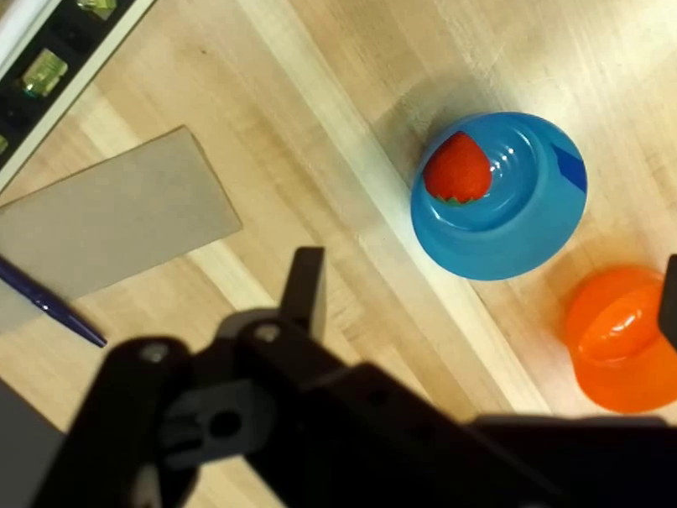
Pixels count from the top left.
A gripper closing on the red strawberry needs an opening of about 1.7 inches.
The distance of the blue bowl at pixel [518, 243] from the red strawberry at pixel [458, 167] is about 3.5 inches.
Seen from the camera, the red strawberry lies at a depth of 15.7 inches.
